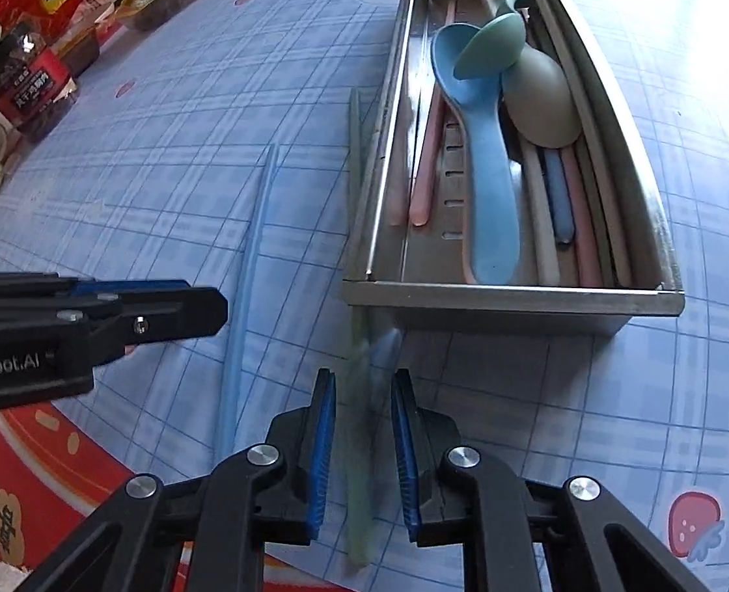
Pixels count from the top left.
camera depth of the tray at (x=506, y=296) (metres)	0.10
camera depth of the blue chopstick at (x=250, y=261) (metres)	0.17
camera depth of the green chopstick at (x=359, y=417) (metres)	0.13
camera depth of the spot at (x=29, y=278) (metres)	0.12
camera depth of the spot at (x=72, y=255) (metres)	0.22
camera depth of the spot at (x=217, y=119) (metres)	0.23
